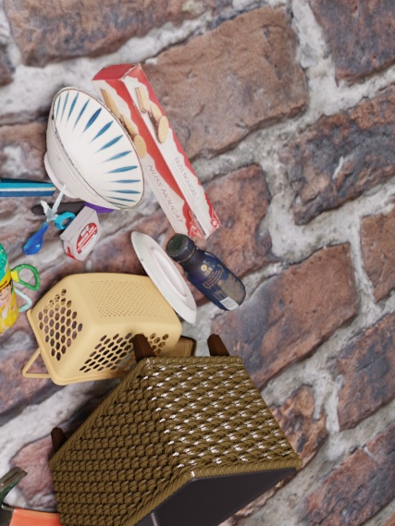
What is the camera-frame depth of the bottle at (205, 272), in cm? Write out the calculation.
Opposite edges: (170, 238), (241, 303)
True size parallel to the image plane: about 14.9 cm
Size in pixels = sqrt((241 - 170)^2 + (303 - 238)^2) = 96 px
Focal length: about 850 px
Distance = focal length * true size / size in pixels = 850 * 14.9 / 96 = 131.9 cm
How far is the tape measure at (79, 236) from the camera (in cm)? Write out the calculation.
Opposite edges: (97, 215), (66, 253)
True size parallel to the image plane: about 6.8 cm
Size in pixels = sqrt((97 - 66)^2 + (253 - 215)^2) = 49 px
Distance = focal length * true size / size in pixels = 850 * 6.8 / 49 = 118.0 cm
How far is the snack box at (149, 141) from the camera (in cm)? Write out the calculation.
Opposite edges: (111, 64), (205, 239)
True size parallel to the image plane: about 27.9 cm
Size in pixels = sqrt((205 - 111)^2 + (239 - 64)^2) = 199 px
Distance = focal length * true size / size in pixels = 850 * 27.9 / 199 = 119.2 cm
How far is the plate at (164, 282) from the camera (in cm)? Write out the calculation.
Opposite edges: (132, 232), (196, 320)
True size parallel to the image plane: about 15.5 cm
Size in pixels = sqrt((196 - 132)^2 + (320 - 232)^2) = 109 px
Distance = focal length * true size / size in pixels = 850 * 15.5 / 109 = 120.9 cm
